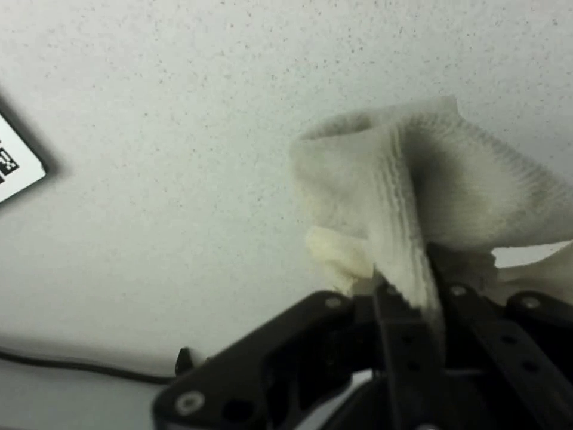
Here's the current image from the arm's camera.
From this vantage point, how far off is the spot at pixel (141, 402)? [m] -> Roughly 0.599 meters.
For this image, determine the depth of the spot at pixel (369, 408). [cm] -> 8.5 centimeters or so.
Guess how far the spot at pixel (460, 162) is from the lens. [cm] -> About 13.3 centimeters from the camera.
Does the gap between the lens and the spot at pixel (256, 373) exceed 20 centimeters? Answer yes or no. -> no
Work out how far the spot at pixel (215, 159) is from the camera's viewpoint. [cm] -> About 42.6 centimeters from the camera.
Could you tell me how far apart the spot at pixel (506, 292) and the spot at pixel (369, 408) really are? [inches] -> Looks like 3.2 inches.
